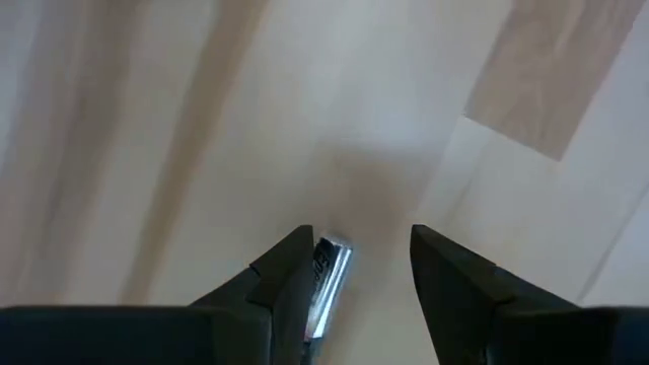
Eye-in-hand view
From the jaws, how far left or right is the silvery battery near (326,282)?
left by 1.1 centimeters
